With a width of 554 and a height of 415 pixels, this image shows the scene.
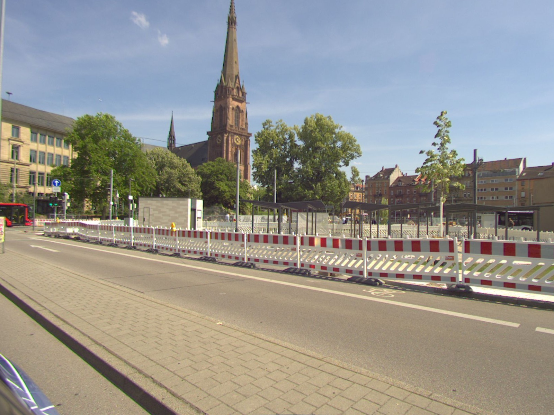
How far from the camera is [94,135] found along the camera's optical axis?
212 ft

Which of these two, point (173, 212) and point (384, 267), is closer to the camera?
point (384, 267)

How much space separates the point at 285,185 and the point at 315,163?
6.42m

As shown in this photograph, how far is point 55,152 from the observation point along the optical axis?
78.5 metres

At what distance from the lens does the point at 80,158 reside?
69.1 meters

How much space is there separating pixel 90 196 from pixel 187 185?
63.1ft

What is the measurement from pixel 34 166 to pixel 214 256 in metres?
78.6

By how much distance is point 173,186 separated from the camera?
2958 inches

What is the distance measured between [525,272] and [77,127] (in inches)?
2970

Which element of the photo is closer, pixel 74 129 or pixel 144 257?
pixel 144 257

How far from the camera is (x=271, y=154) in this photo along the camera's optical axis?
211 ft

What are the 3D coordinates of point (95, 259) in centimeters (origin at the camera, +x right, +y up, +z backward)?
(-636, -178, -1248)

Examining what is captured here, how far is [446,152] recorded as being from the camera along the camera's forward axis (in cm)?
1265

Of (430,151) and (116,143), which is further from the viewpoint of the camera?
(116,143)

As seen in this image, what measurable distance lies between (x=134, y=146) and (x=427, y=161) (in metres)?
67.8

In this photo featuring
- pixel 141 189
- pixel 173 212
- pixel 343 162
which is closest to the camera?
pixel 173 212

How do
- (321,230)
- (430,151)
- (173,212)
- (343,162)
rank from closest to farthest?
(430,151)
(173,212)
(321,230)
(343,162)

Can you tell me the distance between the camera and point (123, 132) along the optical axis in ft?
230

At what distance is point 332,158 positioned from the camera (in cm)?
6456

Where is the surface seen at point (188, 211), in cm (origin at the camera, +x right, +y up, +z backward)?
(-616, -24, -2465)

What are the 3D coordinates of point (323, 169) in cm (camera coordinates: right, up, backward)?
(820, 638, -5958)

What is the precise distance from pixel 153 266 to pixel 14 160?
76.5 meters

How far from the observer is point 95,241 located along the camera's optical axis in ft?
68.4
